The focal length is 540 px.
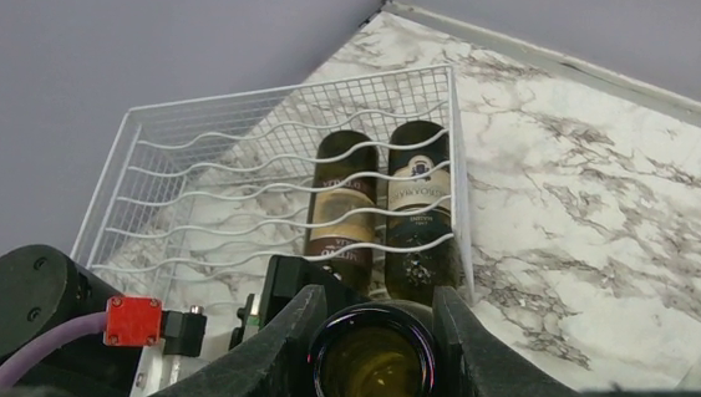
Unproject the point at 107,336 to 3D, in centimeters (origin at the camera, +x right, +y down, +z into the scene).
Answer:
(-9.0, 5.2, 20.8)

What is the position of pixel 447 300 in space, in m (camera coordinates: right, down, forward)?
(0.024, 0.025, 0.129)

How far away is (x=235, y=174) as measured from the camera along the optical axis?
2.473ft

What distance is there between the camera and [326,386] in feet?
0.364

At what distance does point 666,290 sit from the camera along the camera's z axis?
50.1 centimetres

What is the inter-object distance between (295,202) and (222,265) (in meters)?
0.119

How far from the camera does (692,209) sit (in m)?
0.542

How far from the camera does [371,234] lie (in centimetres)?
56.1

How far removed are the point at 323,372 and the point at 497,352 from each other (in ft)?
0.125

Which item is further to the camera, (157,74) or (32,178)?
(157,74)

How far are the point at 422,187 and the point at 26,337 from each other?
38.7 cm

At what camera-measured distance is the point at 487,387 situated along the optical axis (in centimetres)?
7.7

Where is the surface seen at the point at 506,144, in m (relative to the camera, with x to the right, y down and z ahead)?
(0.194, -0.066, 0.661)

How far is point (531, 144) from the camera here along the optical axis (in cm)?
65.1

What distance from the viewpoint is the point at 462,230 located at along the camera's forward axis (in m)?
0.524

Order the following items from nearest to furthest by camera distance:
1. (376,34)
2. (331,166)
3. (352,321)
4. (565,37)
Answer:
(352,321)
(331,166)
(565,37)
(376,34)

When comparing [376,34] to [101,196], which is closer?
[101,196]

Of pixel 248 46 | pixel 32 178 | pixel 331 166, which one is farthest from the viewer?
pixel 248 46

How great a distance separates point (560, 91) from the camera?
689 mm

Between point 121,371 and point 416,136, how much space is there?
16.03 inches

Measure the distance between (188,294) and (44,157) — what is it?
0.226m

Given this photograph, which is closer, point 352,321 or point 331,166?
point 352,321

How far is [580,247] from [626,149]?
0.478 feet
